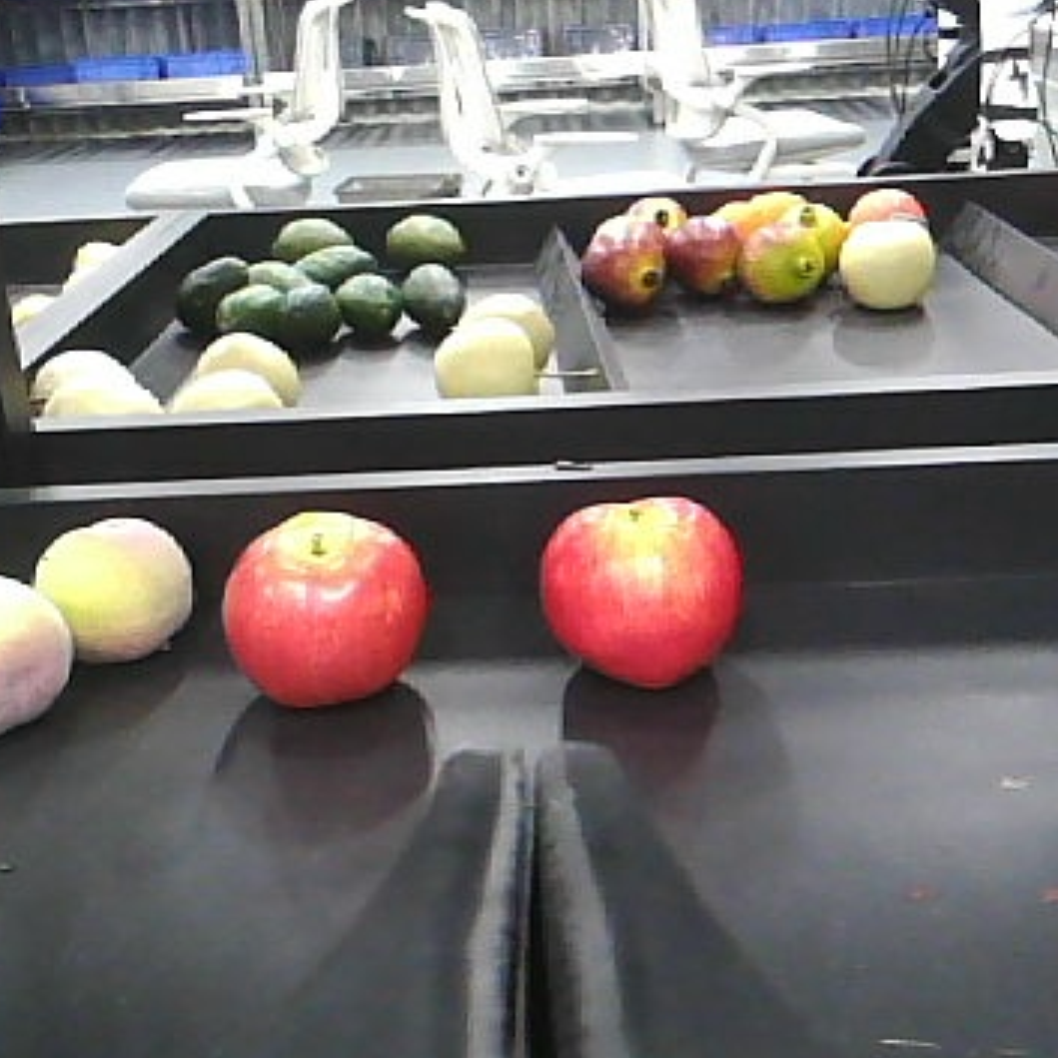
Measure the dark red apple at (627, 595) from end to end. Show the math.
True span ≈ 9.7 cm
Edges: (542, 605), (742, 583)
Apparent span = √((742 − 542)² + (605 − 583)²) = 201 px
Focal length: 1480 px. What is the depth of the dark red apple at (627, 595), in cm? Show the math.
Depth = focal length × true span / apparent span = 1480 × 9.7 / 201 = 71.4 cm
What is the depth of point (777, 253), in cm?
134.5
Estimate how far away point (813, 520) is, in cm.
81.3
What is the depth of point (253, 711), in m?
0.73
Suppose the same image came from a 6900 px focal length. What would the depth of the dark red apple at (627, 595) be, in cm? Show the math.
Depth = focal length × true span / apparent span = 6900 × 9.7 / 201 = 333.0 cm
